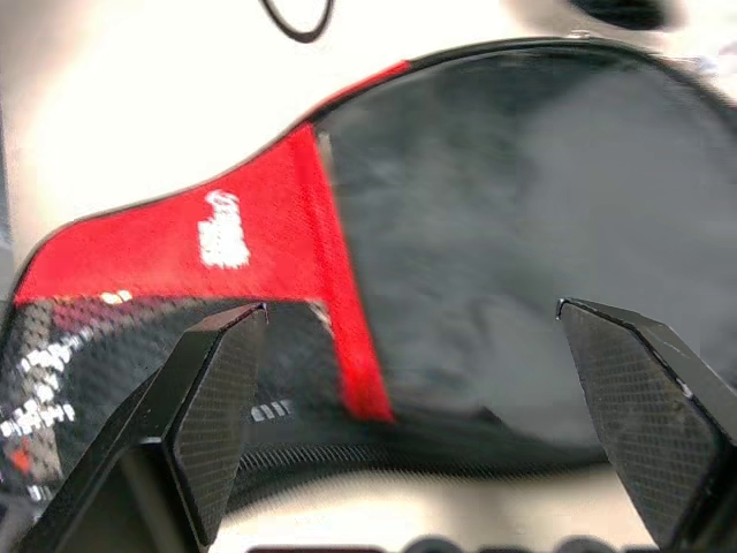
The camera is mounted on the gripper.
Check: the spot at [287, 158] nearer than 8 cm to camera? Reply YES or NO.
NO
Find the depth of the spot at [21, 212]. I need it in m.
0.210
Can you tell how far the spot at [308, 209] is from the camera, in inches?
6.7
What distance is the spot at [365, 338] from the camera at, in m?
0.154
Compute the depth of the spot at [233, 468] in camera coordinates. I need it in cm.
8.0
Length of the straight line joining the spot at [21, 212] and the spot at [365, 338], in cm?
17.8
